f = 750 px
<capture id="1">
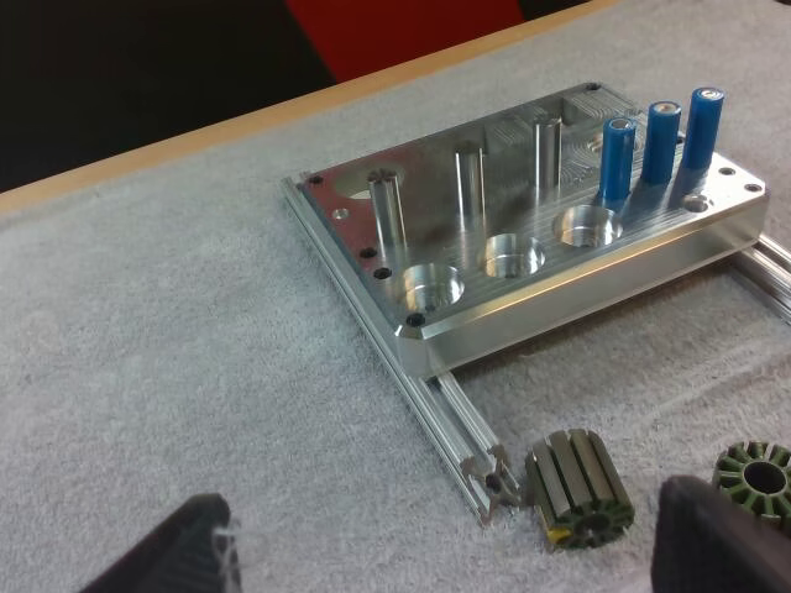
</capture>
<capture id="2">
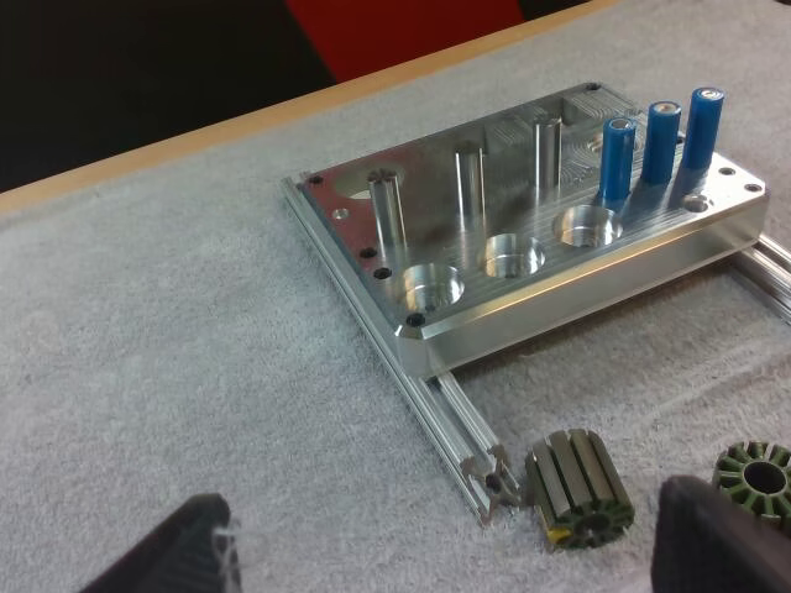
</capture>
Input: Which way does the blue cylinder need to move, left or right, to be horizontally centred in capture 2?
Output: left
